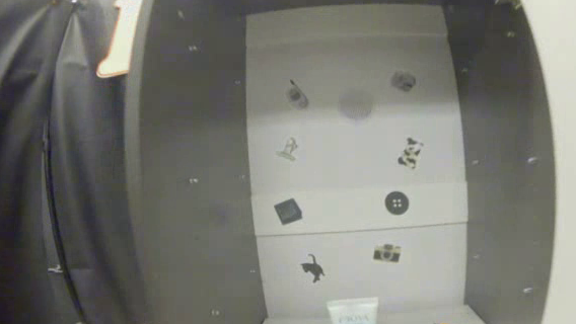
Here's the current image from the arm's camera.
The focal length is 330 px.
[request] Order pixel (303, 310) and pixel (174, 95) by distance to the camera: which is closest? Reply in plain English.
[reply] Between pixel (303, 310) and pixel (174, 95), the one that comes first in depth is pixel (174, 95).
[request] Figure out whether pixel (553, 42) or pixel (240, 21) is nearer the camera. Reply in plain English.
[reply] Between pixel (240, 21) and pixel (553, 42), the one that comes first in depth is pixel (553, 42).
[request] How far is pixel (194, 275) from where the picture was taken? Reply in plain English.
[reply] Pixel (194, 275) appears at a camera distance of 0.303 m.
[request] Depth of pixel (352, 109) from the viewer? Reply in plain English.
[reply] Relative to the camera, pixel (352, 109) sits at a depth of 0.521 m.
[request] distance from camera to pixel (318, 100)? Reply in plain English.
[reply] From where the picture was taken, pixel (318, 100) is about 0.531 m away.
